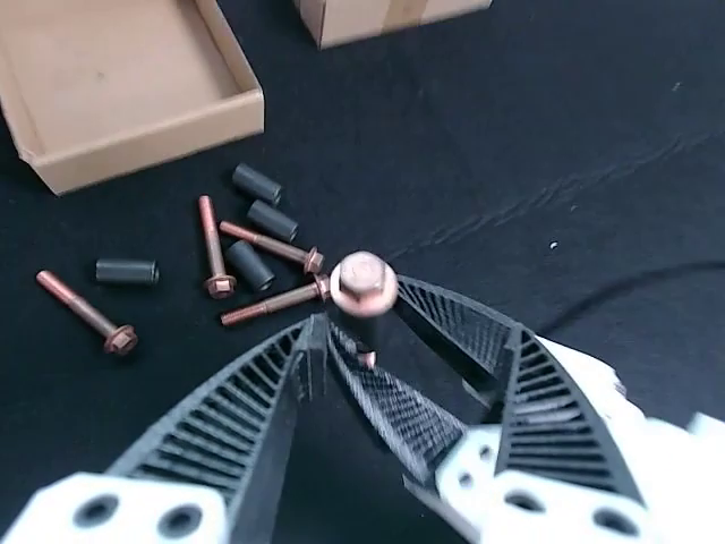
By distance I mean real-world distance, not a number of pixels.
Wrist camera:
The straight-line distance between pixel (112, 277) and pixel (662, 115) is 48.7 centimetres.
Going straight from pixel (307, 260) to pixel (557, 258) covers 19.6 centimetres.
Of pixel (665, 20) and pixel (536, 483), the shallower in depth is pixel (536, 483).
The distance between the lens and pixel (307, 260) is 35.8 centimetres.
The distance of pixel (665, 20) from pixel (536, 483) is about 61.9 centimetres.
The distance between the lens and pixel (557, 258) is 40.2 centimetres.
